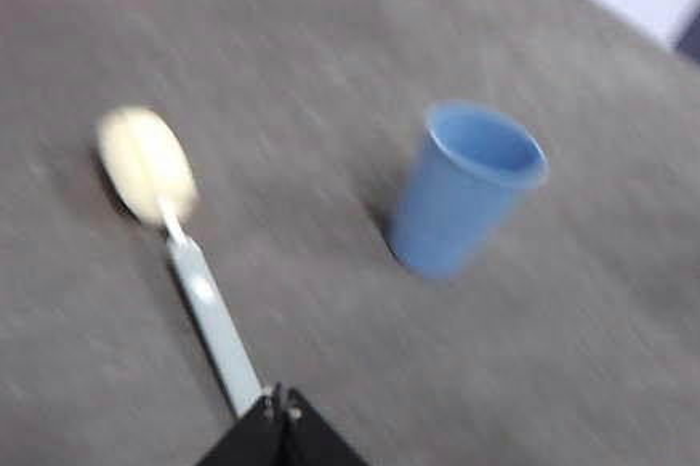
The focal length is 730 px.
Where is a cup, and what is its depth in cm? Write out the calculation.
Pixel: (455, 205)
Edge pixels: (441, 276), (498, 112)
Apparent size = sqrt((498 - 441)^2 + (276 - 112)^2) = 174 px
Actual size ≈ 12.1 cm
Distance from the camera = focal length * actual size / apparent size = 730 * 12.1 / 174 = 50.8 cm
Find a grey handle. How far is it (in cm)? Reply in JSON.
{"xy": [210, 313], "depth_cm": 44.2}
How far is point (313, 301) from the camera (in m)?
0.490
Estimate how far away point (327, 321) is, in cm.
48.0
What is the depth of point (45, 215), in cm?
48.4
